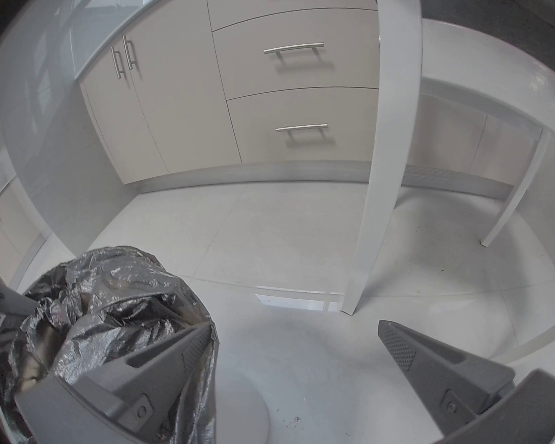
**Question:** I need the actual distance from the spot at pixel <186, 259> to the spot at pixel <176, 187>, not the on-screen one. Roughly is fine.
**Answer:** 55 cm.

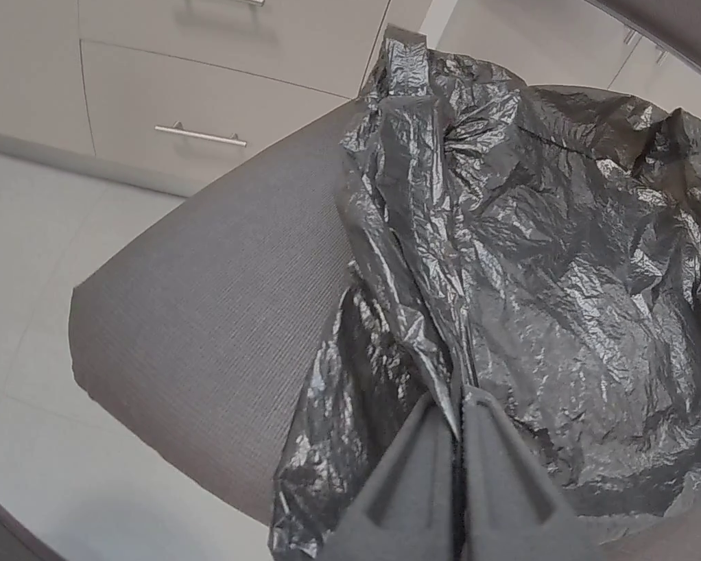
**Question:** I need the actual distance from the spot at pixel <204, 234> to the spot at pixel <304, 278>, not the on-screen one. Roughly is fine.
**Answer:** 5 cm.

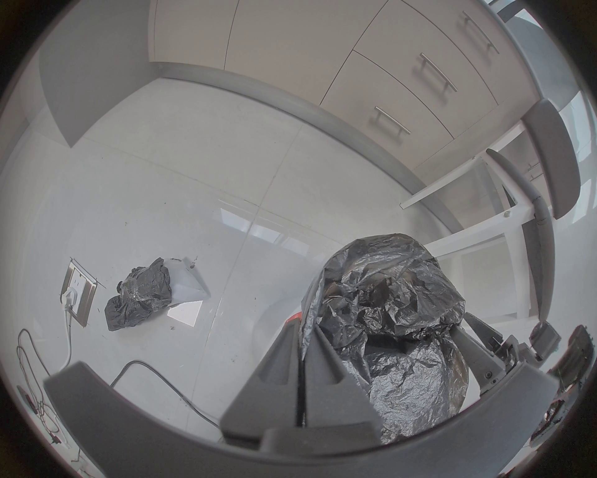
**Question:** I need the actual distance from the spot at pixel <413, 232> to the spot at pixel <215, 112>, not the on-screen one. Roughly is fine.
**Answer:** 91 cm.

